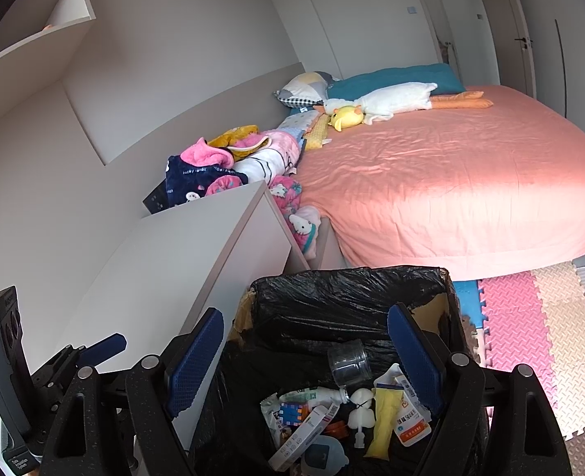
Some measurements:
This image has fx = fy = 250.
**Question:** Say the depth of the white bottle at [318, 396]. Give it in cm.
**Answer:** 38.3

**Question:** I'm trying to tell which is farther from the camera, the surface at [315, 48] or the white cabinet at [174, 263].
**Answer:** surface at [315, 48]

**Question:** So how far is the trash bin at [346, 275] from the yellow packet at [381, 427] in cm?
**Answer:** 25.8

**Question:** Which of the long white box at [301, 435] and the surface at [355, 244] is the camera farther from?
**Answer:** surface at [355, 244]

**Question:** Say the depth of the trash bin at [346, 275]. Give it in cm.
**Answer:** 35.7

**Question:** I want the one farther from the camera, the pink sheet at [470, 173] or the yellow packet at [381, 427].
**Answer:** pink sheet

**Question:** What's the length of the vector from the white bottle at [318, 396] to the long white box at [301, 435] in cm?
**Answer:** 8.3

